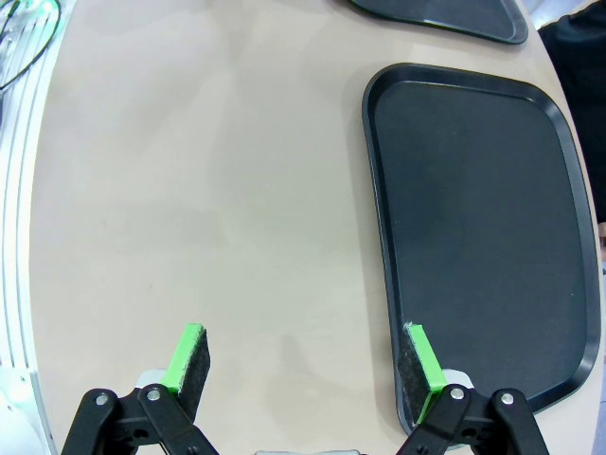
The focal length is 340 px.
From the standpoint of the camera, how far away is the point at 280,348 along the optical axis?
0.808 ft

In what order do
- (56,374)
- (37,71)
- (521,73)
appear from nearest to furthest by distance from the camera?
(56,374), (37,71), (521,73)

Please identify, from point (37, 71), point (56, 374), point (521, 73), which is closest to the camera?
point (56, 374)

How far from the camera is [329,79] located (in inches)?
11.14

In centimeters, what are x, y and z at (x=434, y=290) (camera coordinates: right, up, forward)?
(10.6, -4.5, 26.3)

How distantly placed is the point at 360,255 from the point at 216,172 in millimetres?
130

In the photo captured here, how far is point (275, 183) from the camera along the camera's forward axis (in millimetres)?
264

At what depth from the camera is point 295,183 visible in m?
0.266

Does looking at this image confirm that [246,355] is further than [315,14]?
No

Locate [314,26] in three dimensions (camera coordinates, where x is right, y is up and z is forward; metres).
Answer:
(0.011, 0.203, 0.291)

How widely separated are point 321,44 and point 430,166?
0.152 meters

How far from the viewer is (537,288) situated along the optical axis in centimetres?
27.6

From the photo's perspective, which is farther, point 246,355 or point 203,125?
point 203,125

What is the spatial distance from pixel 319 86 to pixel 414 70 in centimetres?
9.3

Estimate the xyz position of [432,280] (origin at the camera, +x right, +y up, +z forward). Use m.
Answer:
(0.104, -0.036, 0.264)

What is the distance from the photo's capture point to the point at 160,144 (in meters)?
0.258

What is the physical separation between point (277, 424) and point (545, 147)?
381 millimetres

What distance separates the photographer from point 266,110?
10.70 inches

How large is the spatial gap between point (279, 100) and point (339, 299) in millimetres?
170

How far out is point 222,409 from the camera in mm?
234

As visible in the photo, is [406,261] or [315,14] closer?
[406,261]

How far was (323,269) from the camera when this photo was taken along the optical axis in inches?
10.18

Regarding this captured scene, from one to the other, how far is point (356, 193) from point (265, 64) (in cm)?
14.1
